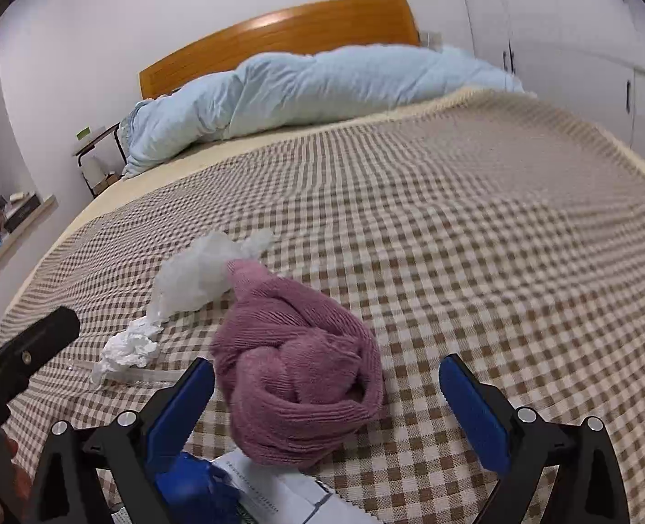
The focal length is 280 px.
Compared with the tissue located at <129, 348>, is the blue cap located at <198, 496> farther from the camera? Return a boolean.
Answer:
False
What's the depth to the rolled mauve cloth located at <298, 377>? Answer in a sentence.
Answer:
The rolled mauve cloth located at <298, 377> is at a depth of 9.9 cm.
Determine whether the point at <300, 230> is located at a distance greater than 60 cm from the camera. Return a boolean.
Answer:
False
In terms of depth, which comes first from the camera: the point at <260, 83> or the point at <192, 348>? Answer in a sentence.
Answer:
In the depth comparison of the point at <260, 83> and the point at <192, 348>, the closer one is the point at <192, 348>.
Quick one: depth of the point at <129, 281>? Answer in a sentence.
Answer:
The camera sees the point at <129, 281> at a depth of 28.0 cm.
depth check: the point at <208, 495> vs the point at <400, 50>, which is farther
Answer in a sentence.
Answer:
Of the point at <208, 495> and the point at <400, 50>, the more distant from the viewpoint is the point at <400, 50>.
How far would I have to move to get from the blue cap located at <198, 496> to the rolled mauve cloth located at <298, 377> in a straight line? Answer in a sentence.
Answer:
The distance from the blue cap located at <198, 496> to the rolled mauve cloth located at <298, 377> is 7.4 cm.
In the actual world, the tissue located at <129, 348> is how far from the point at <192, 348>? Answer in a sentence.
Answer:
Taking depth into account, the tissue located at <129, 348> and the point at <192, 348> are 5.1 cm apart.
